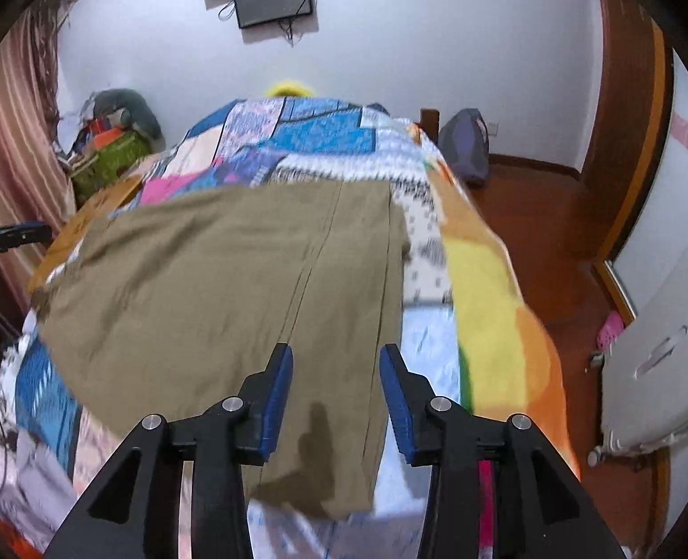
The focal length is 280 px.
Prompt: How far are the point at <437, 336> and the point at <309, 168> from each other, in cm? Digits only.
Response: 30.3

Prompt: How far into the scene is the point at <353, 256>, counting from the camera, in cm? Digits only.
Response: 25.2

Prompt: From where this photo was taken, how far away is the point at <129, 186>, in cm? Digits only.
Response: 71.4

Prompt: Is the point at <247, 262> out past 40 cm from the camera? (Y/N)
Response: N

